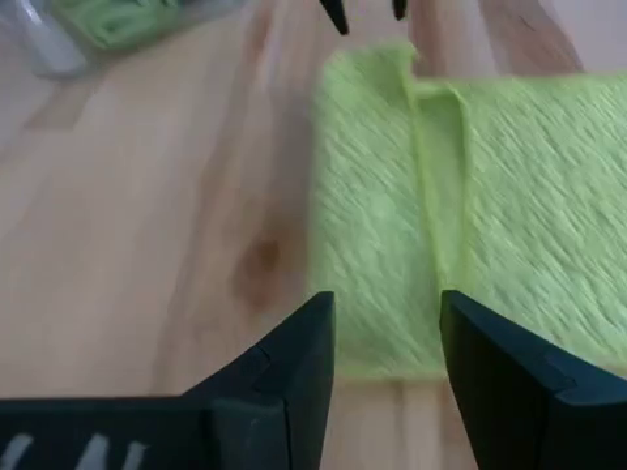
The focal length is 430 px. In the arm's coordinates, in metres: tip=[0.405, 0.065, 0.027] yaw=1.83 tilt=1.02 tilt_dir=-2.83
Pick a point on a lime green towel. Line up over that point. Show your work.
Lime green towel: at (555, 195)
Where the gripper would land: (393, 362)
Error right in the picture ≈ 0.069 m
Error up in the picture ≈ 0.066 m
Picture right, in the arm's axes = (cos(yaw), sin(yaw)) = (cos(1.83), sin(1.83)) = (-0.256, 0.967)
Picture up, in the arm's axes = (-sin(yaw), cos(yaw)) = (-0.967, -0.256)
Move = error right × picture right + error up × picture up = 0.069 × (-0.256, 0.967) + 0.066 × (-0.967, -0.256) = (-0.081, 0.050) m
New position = tip + move = (0.405, 0.065) + (-0.081, 0.050) = (0.324, 0.115) m
Length of the move = √((-0.081)² + 0.050²) = 0.095 m
Lined up to begin with (within 0.02 m)? 0.095 ≥ 0.02, so no
